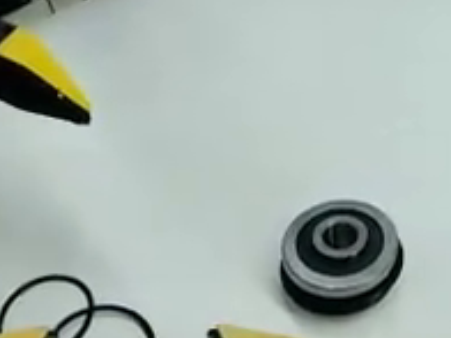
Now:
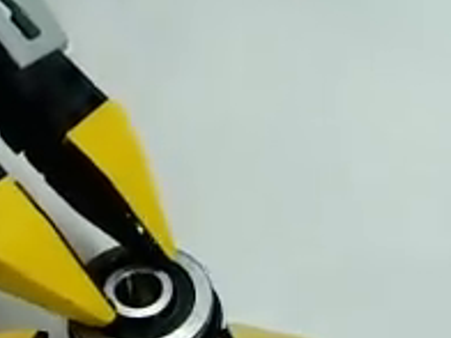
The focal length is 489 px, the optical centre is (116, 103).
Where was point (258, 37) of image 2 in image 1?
[346, 42]
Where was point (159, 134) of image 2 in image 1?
[283, 153]
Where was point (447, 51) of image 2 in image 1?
out of view
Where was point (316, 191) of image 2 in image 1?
[437, 185]
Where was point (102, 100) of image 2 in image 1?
moved
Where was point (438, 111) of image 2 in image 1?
out of view
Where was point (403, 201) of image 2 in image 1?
out of view
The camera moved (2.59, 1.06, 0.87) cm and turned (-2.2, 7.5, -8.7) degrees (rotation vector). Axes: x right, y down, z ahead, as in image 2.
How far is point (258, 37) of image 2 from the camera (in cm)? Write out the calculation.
Match in image 1: (346, 42)
Lens distortion: too large to triangulate
Depth ≈ 30.5 cm
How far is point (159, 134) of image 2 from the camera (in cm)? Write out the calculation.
Match in image 1: (283, 153)
Lens distortion: too large to triangulate
Depth ≈ 22.4 cm
